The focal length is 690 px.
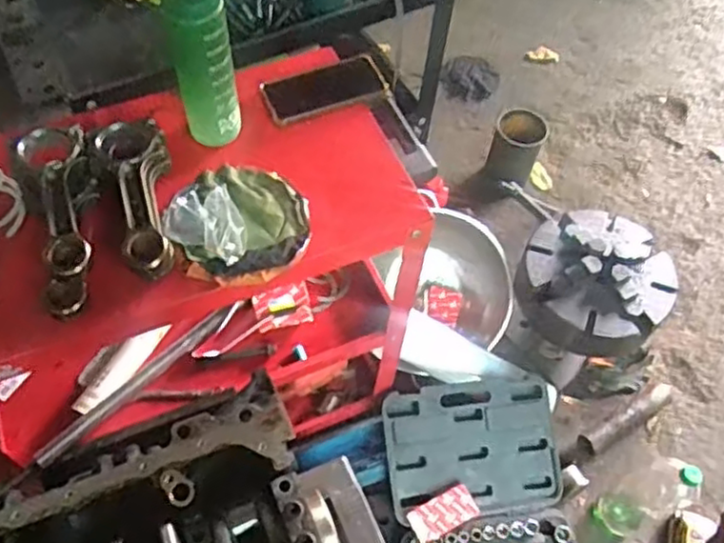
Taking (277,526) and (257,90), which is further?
(257,90)

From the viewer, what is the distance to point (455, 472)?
1353 millimetres

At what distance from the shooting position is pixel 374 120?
0.95 m

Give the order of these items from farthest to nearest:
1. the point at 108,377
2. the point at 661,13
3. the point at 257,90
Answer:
the point at 661,13 → the point at 108,377 → the point at 257,90

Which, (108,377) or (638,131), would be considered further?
(638,131)

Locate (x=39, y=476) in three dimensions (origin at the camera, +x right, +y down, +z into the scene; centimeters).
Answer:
(-46.0, 29.3, 97.2)

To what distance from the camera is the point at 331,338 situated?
120.5 cm

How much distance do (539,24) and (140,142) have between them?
5.644ft

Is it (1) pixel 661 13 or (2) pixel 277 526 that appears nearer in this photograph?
(2) pixel 277 526

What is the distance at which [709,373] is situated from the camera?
161.0 cm

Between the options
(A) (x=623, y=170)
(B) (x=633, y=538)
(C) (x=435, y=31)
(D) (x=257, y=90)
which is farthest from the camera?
(A) (x=623, y=170)

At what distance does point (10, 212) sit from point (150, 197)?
0.18 m

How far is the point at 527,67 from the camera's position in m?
2.14

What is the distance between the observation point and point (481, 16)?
2.23m

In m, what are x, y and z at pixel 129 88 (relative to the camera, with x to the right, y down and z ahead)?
(-0.327, -0.257, 0.960)

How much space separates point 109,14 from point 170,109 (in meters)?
0.30

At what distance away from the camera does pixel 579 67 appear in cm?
212.4

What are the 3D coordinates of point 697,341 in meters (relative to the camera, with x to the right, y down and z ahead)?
(0.789, 0.165, 1.651)

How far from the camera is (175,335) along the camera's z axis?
1122 millimetres

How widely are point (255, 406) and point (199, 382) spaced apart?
0.33 metres

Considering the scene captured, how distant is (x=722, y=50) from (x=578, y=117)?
621mm

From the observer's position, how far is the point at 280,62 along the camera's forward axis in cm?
98.6

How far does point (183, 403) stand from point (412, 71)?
2.281 ft
